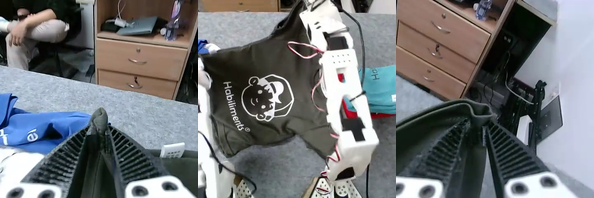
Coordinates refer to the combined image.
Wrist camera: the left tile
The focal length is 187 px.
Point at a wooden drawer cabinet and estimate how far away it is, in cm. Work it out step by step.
Pixel: (143, 58)
Edge pixels: (96, 52), (182, 65)
Size in the image = √((182 - 96)² + (65 - 52)²) = 87 px
True size ≈ 48.2 cm
Depth = focal length · true size / size in the image = 187 · 48.2 / 87 = 103.6 cm
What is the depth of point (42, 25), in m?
1.191
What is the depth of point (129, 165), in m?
0.088
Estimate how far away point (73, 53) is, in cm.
193.0
